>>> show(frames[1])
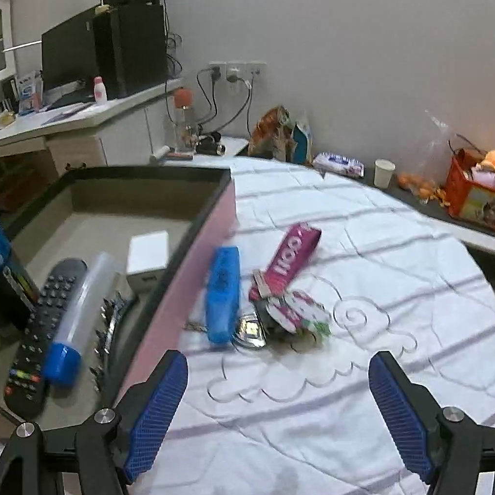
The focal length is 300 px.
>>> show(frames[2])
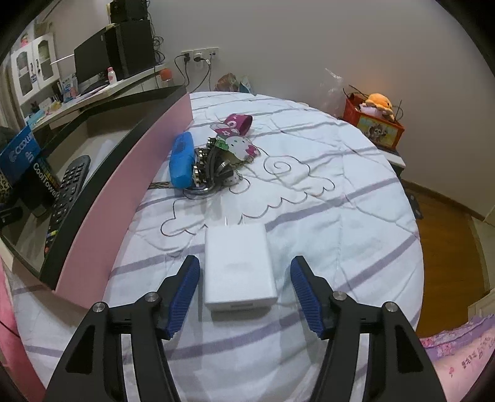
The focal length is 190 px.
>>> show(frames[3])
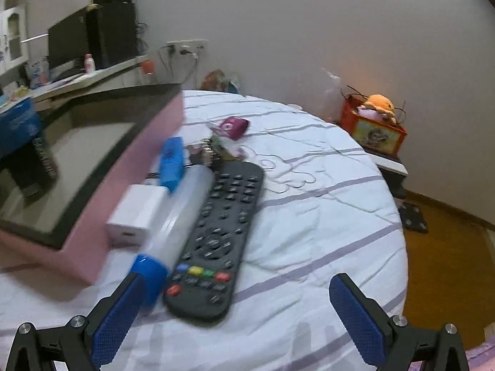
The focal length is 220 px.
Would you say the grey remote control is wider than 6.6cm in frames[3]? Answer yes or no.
no
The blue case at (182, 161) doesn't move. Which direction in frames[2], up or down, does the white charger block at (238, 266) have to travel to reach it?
up
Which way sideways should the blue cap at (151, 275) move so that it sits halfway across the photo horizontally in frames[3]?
right
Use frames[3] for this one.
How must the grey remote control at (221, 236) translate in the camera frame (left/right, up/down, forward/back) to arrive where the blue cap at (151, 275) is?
left by 4.2cm / down by 2.3cm / back by 2.9cm
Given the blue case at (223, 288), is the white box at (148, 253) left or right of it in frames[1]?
left
